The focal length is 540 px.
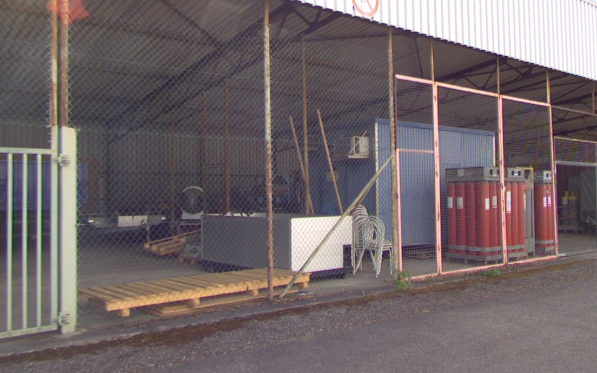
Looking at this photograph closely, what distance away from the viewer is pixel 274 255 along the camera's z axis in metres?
8.33

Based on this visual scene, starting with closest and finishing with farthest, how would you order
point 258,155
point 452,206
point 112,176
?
point 452,206 < point 112,176 < point 258,155

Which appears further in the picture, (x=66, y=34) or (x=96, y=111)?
(x=96, y=111)

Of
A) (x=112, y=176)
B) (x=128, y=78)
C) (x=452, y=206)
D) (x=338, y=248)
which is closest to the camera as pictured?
(x=338, y=248)

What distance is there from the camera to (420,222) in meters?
11.6

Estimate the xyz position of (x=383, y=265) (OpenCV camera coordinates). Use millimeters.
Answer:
(1620, 1457, 10396)

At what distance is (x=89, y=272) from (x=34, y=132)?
10.5 metres

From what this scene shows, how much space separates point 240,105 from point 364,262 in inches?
412

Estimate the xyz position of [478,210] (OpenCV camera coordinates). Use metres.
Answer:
(3.47, 0.43, 10.48)

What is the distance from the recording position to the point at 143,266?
34.2 ft

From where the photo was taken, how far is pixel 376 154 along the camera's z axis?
425 inches

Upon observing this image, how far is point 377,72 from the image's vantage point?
53.1 ft

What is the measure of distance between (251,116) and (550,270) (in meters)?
13.6

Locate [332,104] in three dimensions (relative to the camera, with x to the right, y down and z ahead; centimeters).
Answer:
(128, -299, 2019)

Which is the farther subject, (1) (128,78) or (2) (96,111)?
(2) (96,111)

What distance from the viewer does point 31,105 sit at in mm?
17300

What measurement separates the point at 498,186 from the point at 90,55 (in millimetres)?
10055

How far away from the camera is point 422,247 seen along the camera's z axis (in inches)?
544

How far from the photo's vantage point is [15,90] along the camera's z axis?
49.7 ft

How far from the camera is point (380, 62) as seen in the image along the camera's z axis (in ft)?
51.7

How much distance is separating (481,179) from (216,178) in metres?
13.8

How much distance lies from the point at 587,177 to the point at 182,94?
44.3ft

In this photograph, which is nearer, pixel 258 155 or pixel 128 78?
pixel 128 78
